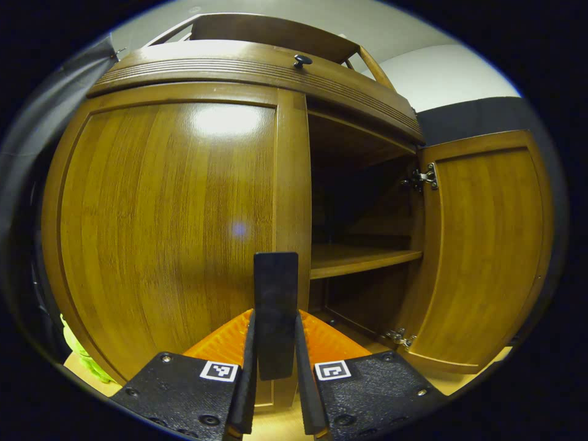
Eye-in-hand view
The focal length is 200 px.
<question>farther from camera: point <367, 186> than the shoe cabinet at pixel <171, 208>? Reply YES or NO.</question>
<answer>YES</answer>
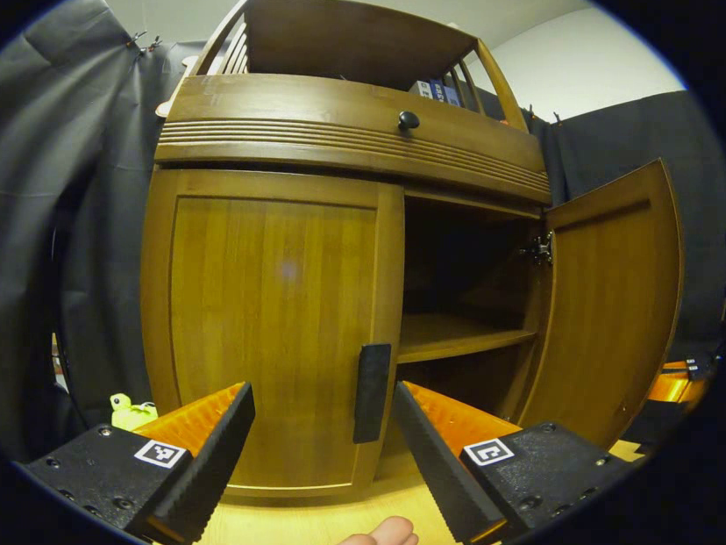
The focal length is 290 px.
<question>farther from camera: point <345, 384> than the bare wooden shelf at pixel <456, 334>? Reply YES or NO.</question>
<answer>NO</answer>
